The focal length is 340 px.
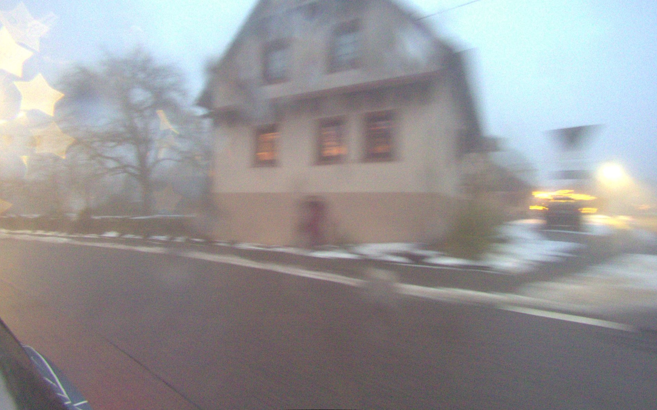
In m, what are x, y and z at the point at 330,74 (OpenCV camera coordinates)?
(0.02, -0.46, 1.26)

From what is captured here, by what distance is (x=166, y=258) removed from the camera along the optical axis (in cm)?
950

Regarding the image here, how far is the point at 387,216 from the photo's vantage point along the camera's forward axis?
970cm

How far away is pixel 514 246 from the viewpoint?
8143 millimetres

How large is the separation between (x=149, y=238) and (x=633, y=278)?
48.7 feet

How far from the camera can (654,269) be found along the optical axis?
18.2 feet

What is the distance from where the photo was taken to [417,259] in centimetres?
793

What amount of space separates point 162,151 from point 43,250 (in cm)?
1124

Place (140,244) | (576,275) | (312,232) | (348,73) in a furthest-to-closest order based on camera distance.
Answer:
1. (140,244)
2. (312,232)
3. (576,275)
4. (348,73)

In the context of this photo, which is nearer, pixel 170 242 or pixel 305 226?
pixel 305 226

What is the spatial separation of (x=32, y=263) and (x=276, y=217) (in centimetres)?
672

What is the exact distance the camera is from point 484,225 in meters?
7.57

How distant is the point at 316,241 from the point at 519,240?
228 inches

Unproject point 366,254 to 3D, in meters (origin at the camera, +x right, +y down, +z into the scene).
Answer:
(1.12, 1.25, 8.77)

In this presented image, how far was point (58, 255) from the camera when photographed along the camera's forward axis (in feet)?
34.4

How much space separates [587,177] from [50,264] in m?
13.4

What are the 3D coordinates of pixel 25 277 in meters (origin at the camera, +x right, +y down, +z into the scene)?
(-6.39, 1.54, 7.32)

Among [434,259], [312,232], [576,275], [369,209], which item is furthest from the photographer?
[312,232]

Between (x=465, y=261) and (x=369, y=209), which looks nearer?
(x=465, y=261)

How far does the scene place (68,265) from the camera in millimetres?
8797

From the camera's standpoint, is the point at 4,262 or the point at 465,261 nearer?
the point at 465,261

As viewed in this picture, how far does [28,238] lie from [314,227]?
42.9 ft

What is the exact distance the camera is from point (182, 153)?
1935cm
